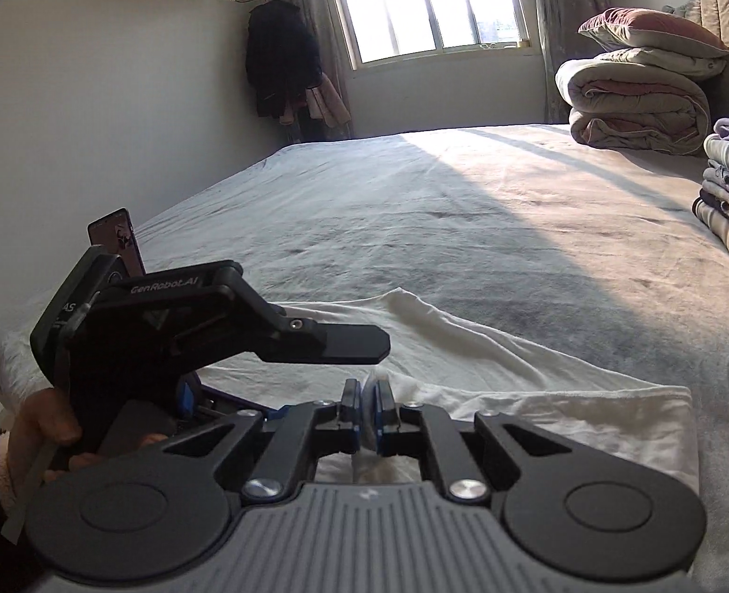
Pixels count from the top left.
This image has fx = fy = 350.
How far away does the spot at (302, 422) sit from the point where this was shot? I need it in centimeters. 8.3
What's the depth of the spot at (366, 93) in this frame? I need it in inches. 96.2
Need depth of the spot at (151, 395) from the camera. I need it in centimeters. 14.5
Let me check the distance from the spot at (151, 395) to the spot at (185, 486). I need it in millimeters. 120
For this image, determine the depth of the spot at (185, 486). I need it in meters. 0.051
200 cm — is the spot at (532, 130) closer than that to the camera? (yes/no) yes
